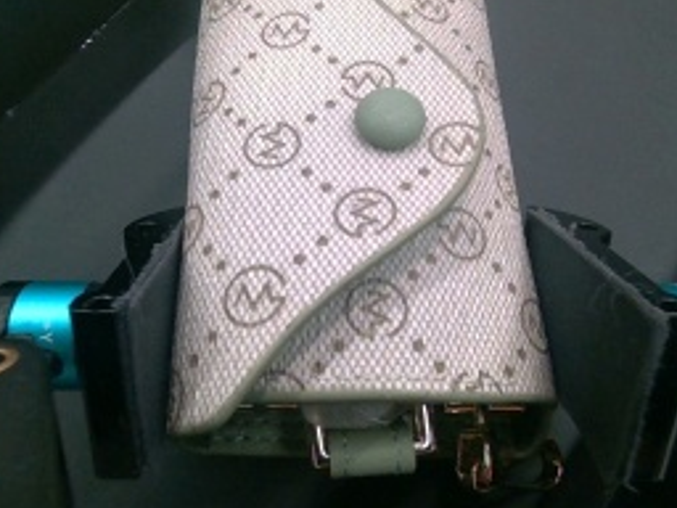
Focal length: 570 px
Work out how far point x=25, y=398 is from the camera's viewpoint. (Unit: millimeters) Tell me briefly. Looks like 60 mm.
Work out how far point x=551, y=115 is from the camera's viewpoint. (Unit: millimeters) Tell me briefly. Looks like 128 mm.
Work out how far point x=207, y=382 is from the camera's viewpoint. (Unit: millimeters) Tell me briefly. Looks like 73 mm.
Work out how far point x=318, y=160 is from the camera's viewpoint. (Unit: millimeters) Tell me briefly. Looks like 78 mm.
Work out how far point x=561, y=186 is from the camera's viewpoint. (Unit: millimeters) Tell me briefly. Looks like 123 mm.
